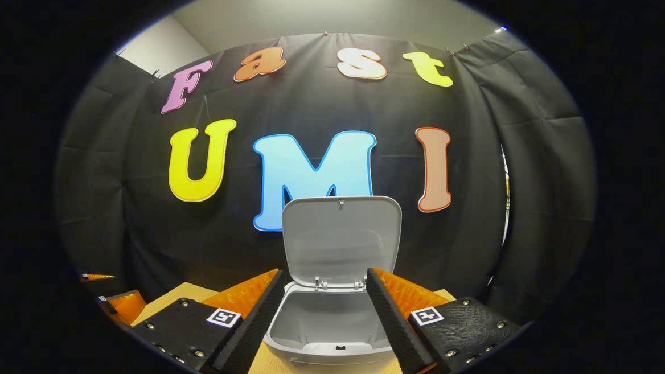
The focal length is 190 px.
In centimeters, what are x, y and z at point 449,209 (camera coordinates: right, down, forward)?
(36.5, 6.6, 49.9)

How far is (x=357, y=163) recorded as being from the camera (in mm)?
439

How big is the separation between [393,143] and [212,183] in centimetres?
49.7

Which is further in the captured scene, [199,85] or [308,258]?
[199,85]

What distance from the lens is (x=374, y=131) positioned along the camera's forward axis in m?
0.463

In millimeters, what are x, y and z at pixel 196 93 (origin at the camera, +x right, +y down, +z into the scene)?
(-475, -410, 459)

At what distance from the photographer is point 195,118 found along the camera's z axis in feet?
1.486

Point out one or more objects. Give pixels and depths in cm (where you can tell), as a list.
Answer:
- lid (341,239): 23.6 cm
- bin (328,336)
- bench (175,297)

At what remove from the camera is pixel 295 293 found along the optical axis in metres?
0.236

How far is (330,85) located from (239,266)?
2.139 ft

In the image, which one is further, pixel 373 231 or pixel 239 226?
pixel 239 226

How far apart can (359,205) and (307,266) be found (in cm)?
12.3

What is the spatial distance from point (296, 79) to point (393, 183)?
1.429ft

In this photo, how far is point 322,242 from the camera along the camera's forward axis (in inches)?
9.23

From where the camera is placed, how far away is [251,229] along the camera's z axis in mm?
444

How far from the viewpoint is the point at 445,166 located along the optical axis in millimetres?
485

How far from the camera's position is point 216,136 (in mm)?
443
